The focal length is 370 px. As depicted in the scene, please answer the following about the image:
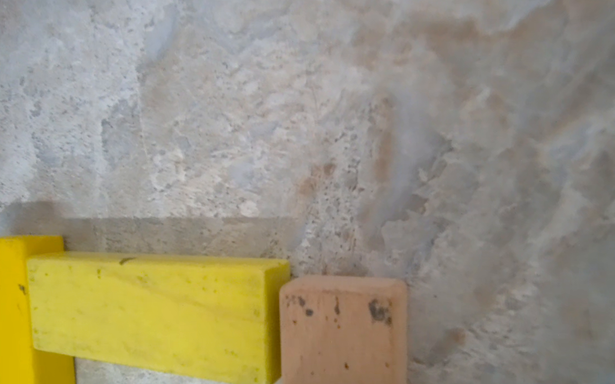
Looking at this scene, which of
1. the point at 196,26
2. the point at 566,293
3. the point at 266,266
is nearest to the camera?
the point at 566,293

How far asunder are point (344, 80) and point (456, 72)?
28 mm

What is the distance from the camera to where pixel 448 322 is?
3.42 inches

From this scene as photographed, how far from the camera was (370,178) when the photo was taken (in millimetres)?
95

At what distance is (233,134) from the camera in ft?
0.370

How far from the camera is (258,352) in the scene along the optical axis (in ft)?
0.306

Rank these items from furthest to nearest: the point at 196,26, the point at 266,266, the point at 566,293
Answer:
the point at 196,26 → the point at 266,266 → the point at 566,293

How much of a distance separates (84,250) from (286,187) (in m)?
0.084

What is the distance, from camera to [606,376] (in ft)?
0.238

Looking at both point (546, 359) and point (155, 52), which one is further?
point (155, 52)

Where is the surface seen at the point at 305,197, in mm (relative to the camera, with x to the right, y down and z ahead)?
(0, 2, 103)

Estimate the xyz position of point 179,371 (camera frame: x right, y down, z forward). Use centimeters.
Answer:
(-3.5, 4.7, 10.4)

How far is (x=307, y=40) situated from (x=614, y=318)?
0.095 metres

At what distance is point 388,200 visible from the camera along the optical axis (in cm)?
9.3

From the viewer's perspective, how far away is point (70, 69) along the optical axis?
0.462 ft

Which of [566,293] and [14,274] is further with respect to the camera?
[14,274]

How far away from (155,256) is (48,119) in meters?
0.068

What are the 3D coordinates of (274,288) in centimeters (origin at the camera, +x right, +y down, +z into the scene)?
(-0.8, 2.4, 9.6)

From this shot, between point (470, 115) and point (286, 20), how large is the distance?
5.4 cm

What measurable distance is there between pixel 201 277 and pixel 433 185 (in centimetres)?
6.4

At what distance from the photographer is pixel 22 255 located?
0.435 ft

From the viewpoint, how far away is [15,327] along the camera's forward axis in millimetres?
134
